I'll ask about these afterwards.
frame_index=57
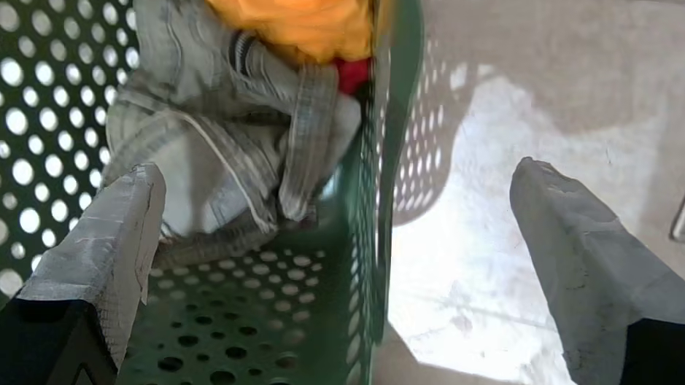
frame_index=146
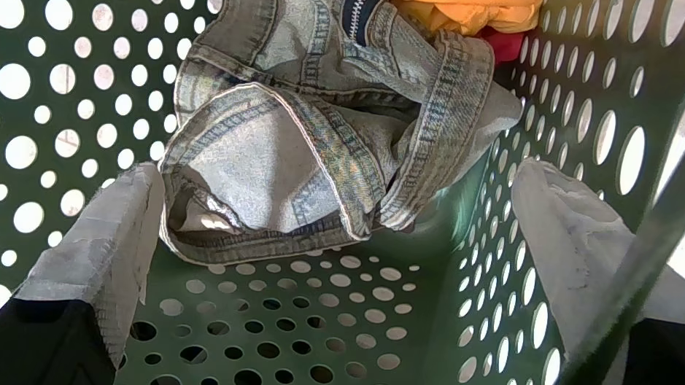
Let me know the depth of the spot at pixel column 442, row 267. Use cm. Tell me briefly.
41.9 cm.

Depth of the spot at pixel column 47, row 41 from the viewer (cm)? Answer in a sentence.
Its depth is about 24.5 cm.

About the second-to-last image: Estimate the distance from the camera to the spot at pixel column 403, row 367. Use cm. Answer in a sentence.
I'd estimate 58.1 cm.

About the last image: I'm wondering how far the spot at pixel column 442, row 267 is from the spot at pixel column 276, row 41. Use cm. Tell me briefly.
About 23.5 cm.

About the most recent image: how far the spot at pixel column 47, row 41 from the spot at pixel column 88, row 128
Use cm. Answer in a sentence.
It's about 5.6 cm.

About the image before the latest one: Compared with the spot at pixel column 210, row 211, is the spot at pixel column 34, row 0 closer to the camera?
yep

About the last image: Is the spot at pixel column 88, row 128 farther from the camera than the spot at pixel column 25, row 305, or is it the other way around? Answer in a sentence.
My answer is the spot at pixel column 88, row 128.

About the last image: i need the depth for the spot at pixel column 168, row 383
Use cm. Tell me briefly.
27.6 cm from the camera.

